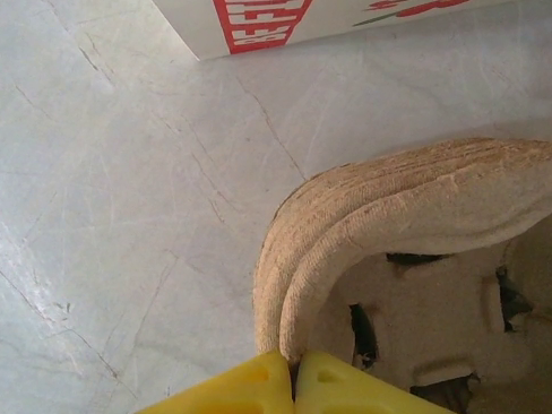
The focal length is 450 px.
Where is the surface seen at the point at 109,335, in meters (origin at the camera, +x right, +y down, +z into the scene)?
(-0.069, 0.053, 0.184)

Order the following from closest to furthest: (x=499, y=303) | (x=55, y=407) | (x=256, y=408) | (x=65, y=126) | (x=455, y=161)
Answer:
(x=256, y=408) → (x=455, y=161) → (x=499, y=303) → (x=65, y=126) → (x=55, y=407)

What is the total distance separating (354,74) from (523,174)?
0.102 meters

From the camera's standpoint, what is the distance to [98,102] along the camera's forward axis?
167mm

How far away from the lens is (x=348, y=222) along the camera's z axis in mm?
85

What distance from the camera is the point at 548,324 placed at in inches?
5.13

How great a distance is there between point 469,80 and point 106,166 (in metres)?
0.146

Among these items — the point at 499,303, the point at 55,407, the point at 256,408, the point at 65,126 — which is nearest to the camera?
the point at 256,408

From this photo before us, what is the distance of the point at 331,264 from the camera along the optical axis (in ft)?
0.279

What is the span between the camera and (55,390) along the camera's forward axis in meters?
0.187

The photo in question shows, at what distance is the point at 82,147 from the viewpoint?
16.9 cm

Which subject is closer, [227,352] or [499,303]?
[499,303]

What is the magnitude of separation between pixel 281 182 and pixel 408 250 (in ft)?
0.307

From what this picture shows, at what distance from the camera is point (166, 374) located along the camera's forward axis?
0.189m

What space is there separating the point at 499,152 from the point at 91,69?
5.59 inches

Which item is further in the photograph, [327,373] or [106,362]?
[106,362]

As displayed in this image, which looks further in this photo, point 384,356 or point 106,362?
point 106,362

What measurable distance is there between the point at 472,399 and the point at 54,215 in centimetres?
16.4

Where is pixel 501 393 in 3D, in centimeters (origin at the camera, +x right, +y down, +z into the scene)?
(7.2, 5.9, 13.9)

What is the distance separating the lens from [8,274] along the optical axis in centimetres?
17.7

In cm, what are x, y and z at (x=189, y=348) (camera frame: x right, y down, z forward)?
(-3.6, 6.0, 18.7)

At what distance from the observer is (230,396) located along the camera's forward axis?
72mm

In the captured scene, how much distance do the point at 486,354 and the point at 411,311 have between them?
0.027 metres
